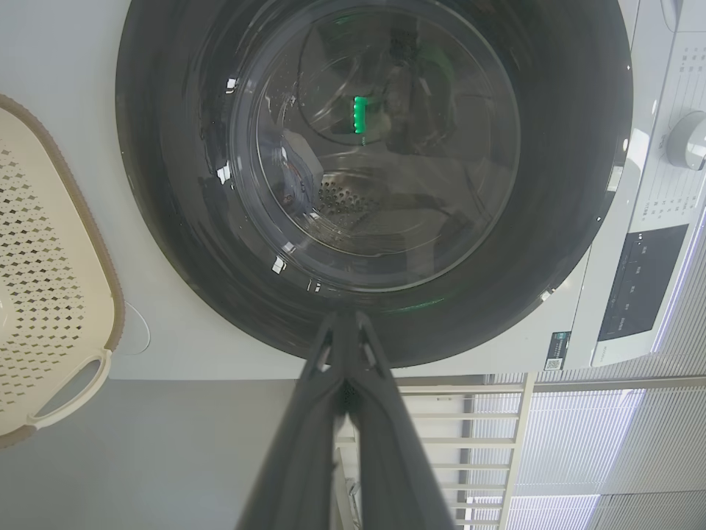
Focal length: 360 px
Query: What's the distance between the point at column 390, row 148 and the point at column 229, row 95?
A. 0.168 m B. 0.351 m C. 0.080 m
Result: A. 0.168 m
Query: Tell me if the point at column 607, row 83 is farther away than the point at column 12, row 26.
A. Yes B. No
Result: B. No
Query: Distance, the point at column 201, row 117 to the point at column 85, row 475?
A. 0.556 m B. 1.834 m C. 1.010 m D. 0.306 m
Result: A. 0.556 m
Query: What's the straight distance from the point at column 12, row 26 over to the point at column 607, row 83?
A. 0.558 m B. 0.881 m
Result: A. 0.558 m
